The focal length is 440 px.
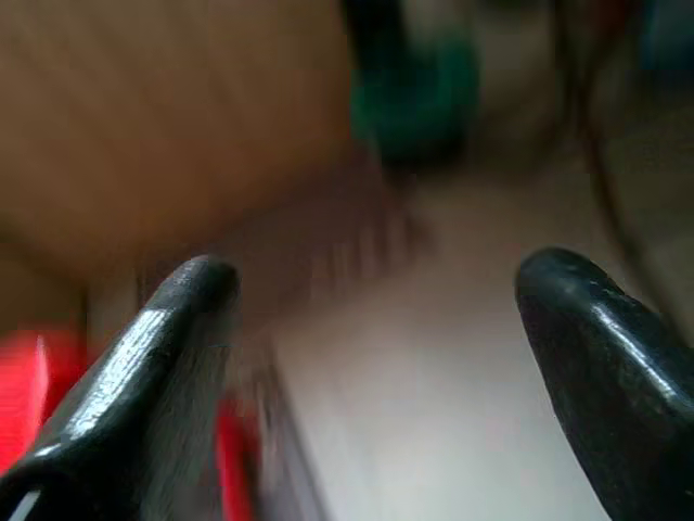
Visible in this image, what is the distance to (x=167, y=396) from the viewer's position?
0.06 metres

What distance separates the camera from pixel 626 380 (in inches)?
2.46

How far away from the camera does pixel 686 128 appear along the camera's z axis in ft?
3.02

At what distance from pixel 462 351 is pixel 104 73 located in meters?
0.94

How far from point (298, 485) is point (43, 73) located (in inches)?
37.87

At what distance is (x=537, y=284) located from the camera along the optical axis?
0.09 metres

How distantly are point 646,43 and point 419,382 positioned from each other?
80.8 centimetres

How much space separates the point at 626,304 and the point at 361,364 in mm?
822

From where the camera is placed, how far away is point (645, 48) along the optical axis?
877 millimetres

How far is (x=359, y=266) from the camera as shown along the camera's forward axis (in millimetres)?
1012

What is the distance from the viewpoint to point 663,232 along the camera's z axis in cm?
82.6

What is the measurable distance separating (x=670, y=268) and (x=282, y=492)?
2.690 feet

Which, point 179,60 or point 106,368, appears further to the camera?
point 179,60

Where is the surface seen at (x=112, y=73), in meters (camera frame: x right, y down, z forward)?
(-0.504, -0.398, 0.941)

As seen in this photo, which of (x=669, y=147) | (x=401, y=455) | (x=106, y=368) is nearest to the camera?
(x=106, y=368)

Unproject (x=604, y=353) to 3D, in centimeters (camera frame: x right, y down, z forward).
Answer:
(4.0, 1.5, 6.7)

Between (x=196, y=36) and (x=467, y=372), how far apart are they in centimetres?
89.2

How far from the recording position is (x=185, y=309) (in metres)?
0.08

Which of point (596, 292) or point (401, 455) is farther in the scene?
point (401, 455)

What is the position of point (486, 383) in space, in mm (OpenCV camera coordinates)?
(251, 225, 788)

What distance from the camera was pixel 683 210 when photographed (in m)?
0.84

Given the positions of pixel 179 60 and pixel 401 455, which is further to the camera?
pixel 179 60

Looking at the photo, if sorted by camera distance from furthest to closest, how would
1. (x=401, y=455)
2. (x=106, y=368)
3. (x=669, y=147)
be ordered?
(x=669, y=147), (x=401, y=455), (x=106, y=368)
